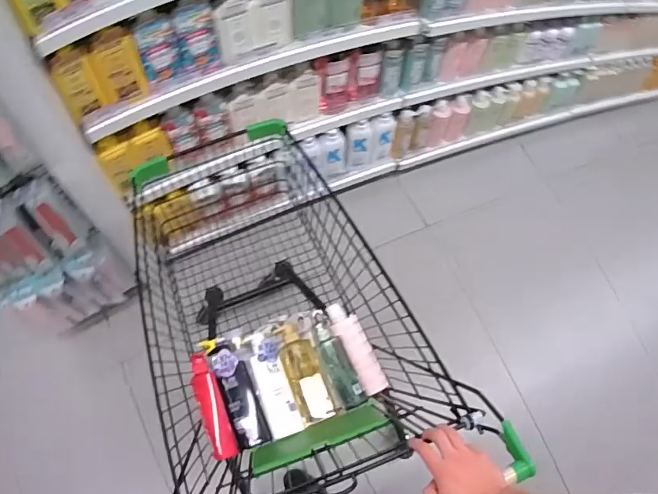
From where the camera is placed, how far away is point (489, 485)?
0.537 meters

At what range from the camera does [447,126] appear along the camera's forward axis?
170.3cm

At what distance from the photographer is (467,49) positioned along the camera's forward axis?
1.446 m

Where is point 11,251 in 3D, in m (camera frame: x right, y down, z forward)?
(-0.817, -0.021, 1.062)

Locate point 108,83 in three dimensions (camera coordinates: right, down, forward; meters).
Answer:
(-0.493, -0.382, 0.973)

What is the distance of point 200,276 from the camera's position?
1.201 meters

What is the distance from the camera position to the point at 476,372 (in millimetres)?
1737

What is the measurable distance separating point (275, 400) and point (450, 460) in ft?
1.507

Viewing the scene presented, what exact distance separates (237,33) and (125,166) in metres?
0.460

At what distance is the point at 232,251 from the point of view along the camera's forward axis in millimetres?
1229

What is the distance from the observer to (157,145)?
4.082 feet

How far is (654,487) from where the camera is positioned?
1514 mm

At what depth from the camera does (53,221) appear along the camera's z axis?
1052mm

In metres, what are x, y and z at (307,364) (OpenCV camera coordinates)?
(-0.046, 0.243, 0.988)
